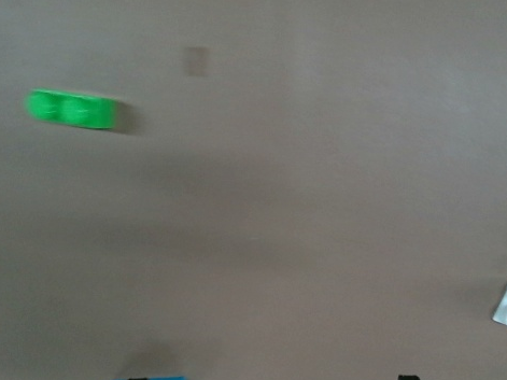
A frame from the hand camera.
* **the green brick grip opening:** 30 mm.
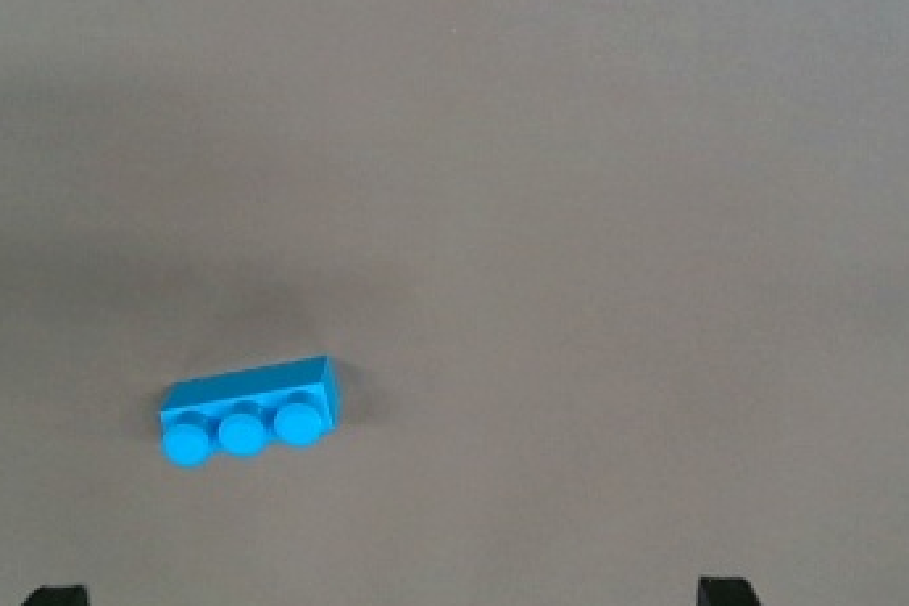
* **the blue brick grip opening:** 48 mm.
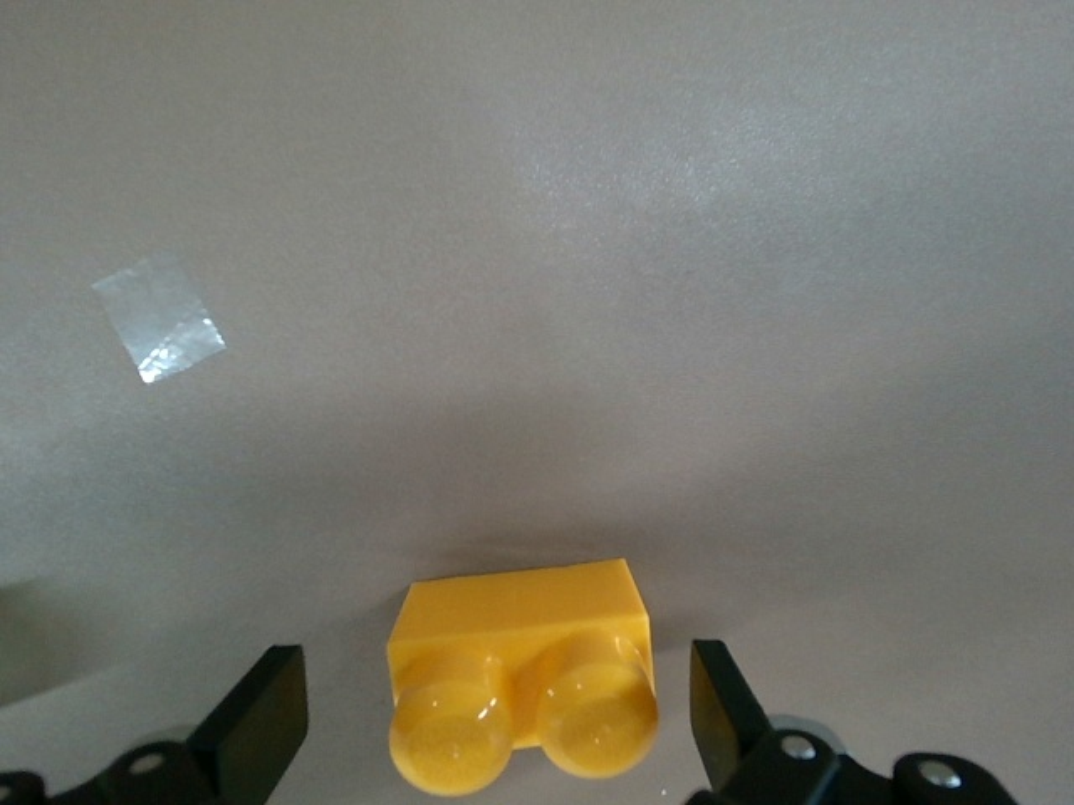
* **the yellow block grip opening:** 60 mm.
